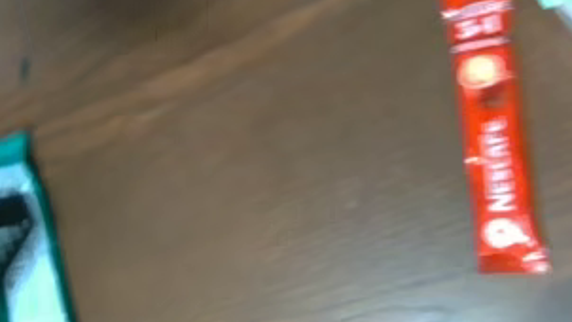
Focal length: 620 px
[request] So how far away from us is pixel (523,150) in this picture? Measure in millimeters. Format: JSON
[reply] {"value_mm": 327}
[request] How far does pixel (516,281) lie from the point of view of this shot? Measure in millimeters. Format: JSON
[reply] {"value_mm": 334}
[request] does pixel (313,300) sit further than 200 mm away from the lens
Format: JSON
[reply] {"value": true}
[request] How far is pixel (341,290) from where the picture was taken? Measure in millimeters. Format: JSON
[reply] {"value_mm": 372}
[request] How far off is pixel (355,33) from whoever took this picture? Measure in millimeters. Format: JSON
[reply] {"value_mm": 359}
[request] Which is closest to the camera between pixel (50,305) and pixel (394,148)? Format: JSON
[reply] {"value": "pixel (394,148)"}
